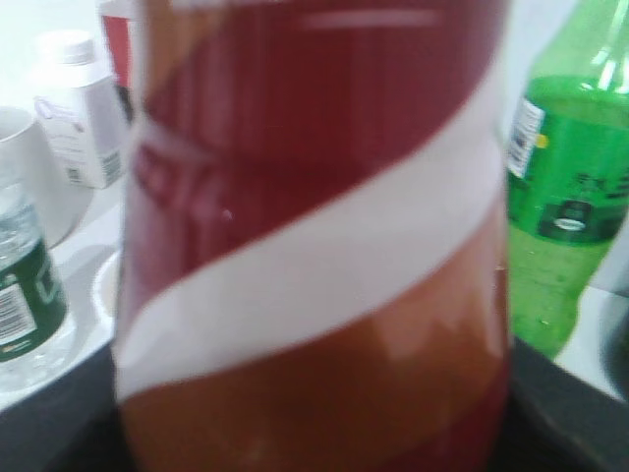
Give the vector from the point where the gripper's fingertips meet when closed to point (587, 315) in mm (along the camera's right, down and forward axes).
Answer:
(190, 42, 219)

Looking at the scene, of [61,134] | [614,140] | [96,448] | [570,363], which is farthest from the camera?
[61,134]

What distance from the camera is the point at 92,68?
1.346 feet

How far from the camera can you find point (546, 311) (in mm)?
260

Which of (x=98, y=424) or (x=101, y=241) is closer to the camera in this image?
(x=98, y=424)

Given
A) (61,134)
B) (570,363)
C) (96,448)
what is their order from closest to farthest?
(96,448)
(570,363)
(61,134)

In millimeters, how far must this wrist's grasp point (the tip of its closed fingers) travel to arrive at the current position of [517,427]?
61

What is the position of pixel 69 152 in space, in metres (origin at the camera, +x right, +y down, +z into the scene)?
(-0.224, -0.059, 0.441)

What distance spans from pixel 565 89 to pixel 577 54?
0.052ft

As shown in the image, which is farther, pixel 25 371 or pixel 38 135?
pixel 38 135

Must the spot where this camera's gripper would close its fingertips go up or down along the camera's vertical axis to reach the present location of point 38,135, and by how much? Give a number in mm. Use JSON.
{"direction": "up", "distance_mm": 87}

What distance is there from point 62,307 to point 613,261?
0.362m

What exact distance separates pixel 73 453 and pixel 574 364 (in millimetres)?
318

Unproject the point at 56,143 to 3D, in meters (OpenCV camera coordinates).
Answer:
(-0.233, -0.067, 0.436)

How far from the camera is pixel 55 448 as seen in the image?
5.9 cm

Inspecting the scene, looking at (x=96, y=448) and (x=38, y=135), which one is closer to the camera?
(x=96, y=448)

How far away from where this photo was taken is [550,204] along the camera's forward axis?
0.226 meters

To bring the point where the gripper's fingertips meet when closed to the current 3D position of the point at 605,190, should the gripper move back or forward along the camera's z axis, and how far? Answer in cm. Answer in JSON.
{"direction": "forward", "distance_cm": 9.0}

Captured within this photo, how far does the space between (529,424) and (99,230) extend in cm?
40.7

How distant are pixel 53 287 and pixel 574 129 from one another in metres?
0.259

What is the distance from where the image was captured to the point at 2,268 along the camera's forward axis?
8.50 inches

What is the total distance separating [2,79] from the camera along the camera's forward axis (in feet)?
1.811

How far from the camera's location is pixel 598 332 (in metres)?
0.327

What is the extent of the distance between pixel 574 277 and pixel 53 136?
422 mm

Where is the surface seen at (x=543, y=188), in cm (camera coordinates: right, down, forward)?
(10.5, -1.4, 22.5)

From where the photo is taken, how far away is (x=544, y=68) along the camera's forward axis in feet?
0.701

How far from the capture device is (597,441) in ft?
0.194
